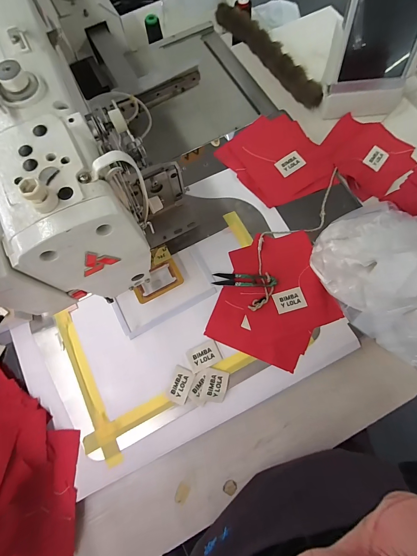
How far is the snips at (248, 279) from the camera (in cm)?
45.3
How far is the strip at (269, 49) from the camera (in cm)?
62.2
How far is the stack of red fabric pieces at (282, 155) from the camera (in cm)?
52.9
